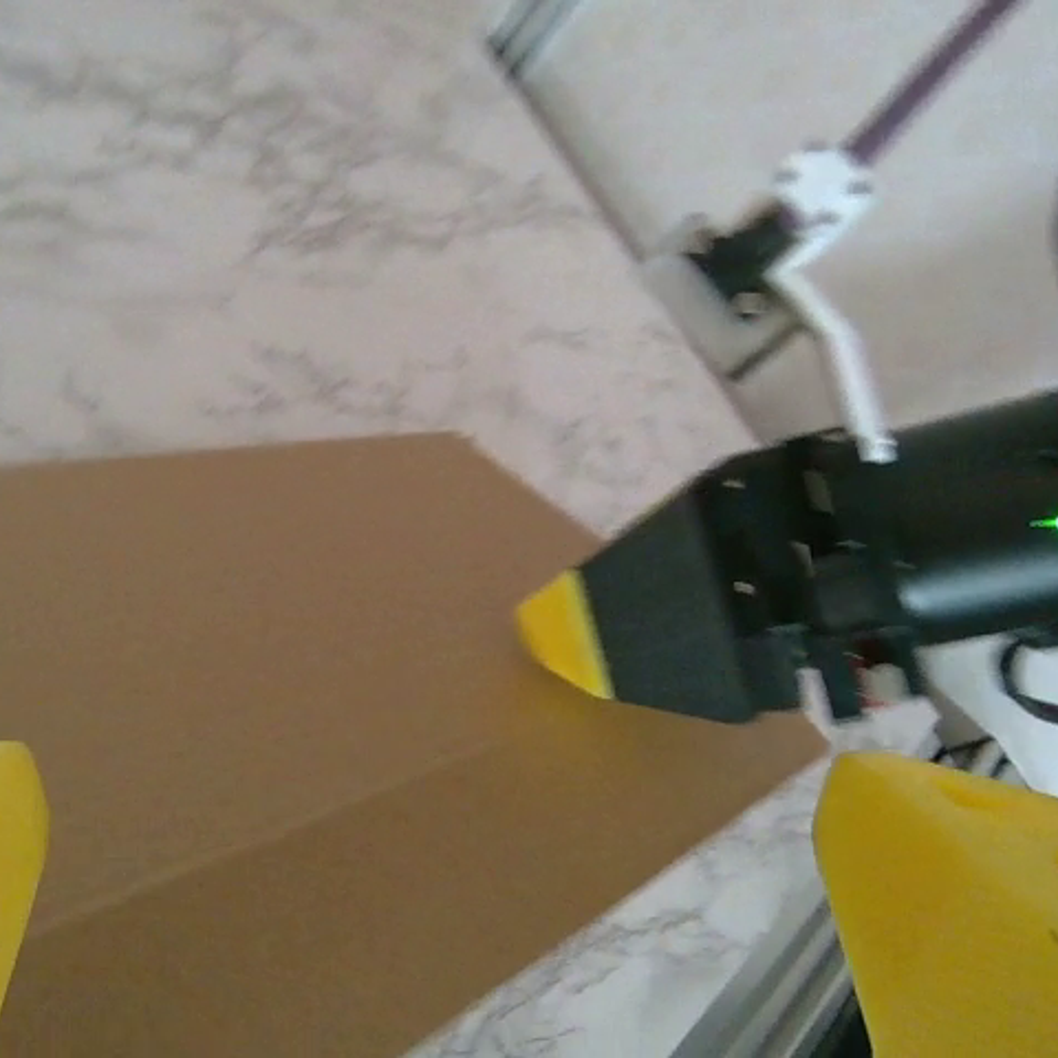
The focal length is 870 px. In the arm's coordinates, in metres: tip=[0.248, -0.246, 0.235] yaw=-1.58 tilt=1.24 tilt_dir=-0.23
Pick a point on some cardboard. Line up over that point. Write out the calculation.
Cardboard: pixel (333, 810)
Going straight down, the gripper lands at: (10, 1024)
Gap right in the picture ≈ 0.035 m
Gap up in the picture ≈ 0.032 m
Picture right, in the arm's axes = (cos(yaw), sin(yaw)) = (cos(-1.58), sin(-1.58)) = (-0.009, -1.000)
Picture up, in the arm's axes = (-sin(yaw), cos(yaw)) = (1.000, -0.009)
Move = gap right · picture right + gap up · picture up = 0.035 · (-0.009, -1.000) + 0.032 · (1.000, -0.009) = (0.032, -0.035) m
New position = tip + move = (0.248, -0.246) + (0.032, -0.035) = (0.280, -0.281) m
Distance to move = √(0.032² + (-0.035)²) = 0.047 m
Lined up to begin with (within 0.02 m)? 0.047 ≥ 0.02, so no
